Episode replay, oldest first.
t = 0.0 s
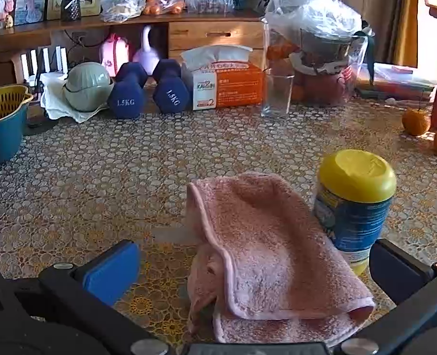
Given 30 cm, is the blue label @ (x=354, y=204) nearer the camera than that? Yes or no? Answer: Yes
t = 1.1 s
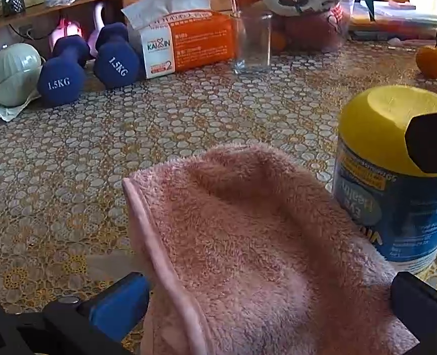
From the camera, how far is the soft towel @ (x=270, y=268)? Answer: I'd estimate 15.0 cm.
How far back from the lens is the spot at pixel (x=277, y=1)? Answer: About 51.0 cm from the camera.
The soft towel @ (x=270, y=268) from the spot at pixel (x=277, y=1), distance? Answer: Close to 47.1 cm.
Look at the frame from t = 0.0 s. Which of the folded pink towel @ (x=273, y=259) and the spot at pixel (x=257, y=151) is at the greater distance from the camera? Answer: The spot at pixel (x=257, y=151), I'd say.
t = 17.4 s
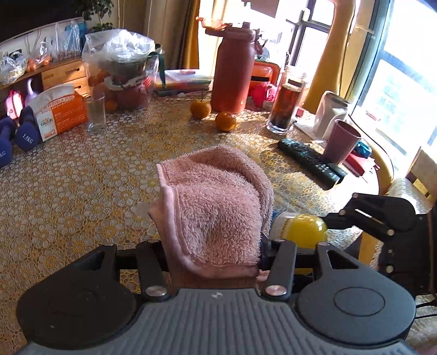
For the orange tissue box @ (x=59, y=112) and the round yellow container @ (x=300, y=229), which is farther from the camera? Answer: It would be the orange tissue box.
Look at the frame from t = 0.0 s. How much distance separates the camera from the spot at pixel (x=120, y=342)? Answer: 6.4 cm from the camera.
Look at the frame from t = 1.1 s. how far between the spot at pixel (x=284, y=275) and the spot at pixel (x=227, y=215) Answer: About 4.1 cm.
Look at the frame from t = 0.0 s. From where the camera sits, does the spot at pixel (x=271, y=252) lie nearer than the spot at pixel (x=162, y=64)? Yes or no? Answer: Yes
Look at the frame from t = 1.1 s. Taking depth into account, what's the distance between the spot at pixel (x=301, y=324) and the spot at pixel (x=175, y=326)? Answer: I get 4.8 cm.
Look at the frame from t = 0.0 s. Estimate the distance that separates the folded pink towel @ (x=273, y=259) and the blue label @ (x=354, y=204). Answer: Around 7.0 cm, point to point.
